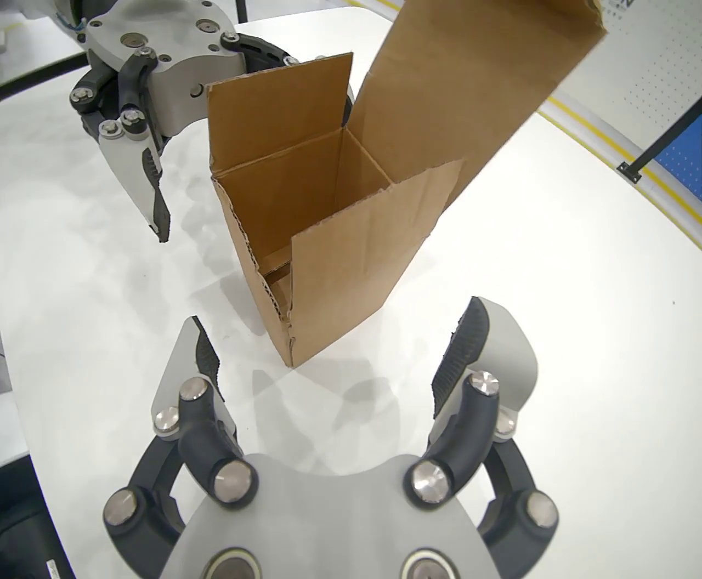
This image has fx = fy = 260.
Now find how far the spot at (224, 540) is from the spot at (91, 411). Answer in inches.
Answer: 6.3 in
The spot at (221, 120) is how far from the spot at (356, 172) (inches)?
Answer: 3.0 in
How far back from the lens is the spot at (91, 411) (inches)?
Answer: 6.0 in
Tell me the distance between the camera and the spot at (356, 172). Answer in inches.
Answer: 6.0 in
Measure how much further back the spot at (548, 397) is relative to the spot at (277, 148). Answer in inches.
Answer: 2.1 in
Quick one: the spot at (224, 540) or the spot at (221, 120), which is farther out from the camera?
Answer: The spot at (221, 120)
